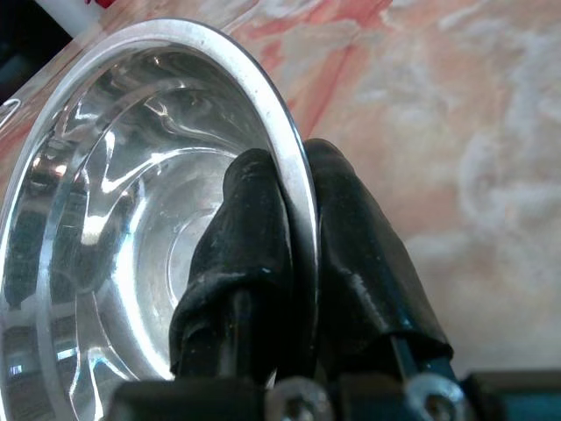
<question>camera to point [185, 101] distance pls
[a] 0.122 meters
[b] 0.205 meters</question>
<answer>[a]</answer>
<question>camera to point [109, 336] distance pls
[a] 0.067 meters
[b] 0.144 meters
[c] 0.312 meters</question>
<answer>[b]</answer>
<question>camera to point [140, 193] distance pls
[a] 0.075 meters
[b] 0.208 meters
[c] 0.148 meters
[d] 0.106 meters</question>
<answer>[c]</answer>
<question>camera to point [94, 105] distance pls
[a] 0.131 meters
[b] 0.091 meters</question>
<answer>[a]</answer>
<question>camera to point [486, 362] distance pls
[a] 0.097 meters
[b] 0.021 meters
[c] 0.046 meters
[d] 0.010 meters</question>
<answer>[a]</answer>
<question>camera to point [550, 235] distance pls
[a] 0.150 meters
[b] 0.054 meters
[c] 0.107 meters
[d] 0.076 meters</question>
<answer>[c]</answer>
